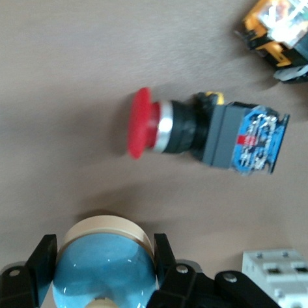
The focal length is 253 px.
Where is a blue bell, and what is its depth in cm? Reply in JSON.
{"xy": [103, 262], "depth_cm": 12.3}
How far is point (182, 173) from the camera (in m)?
0.163
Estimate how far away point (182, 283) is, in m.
0.102
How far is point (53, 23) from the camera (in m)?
0.140
